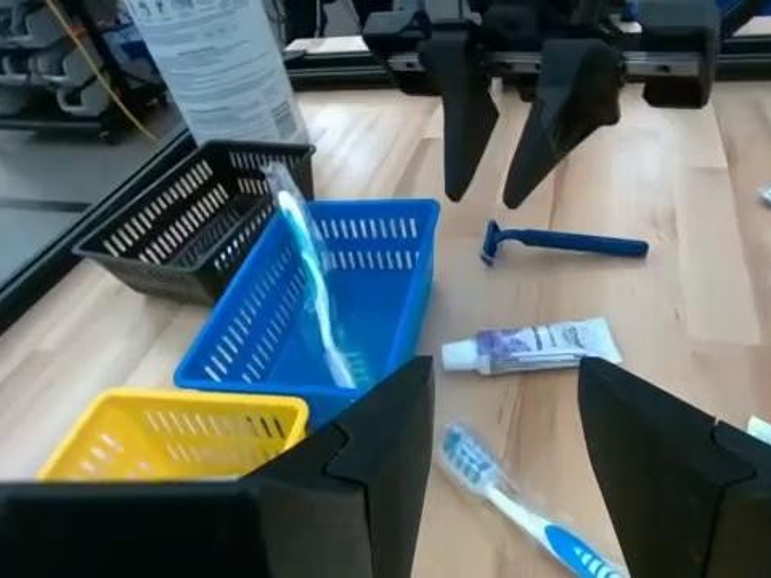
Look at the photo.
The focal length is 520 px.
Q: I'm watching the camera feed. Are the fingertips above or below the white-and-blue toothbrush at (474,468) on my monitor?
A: above
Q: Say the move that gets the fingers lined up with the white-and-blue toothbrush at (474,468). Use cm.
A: left by 0.5 and down by 10.7
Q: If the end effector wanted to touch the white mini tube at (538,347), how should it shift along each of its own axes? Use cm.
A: right by 3.3, down by 7.4 and forward by 17.0
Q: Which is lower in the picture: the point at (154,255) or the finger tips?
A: the finger tips
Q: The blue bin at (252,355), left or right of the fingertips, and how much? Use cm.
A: left by 13.5
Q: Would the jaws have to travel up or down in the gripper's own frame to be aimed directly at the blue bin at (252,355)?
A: down
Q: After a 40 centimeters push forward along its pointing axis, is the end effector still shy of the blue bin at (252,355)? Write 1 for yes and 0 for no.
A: 0
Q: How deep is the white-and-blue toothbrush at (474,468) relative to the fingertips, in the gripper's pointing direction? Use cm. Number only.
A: 10.7
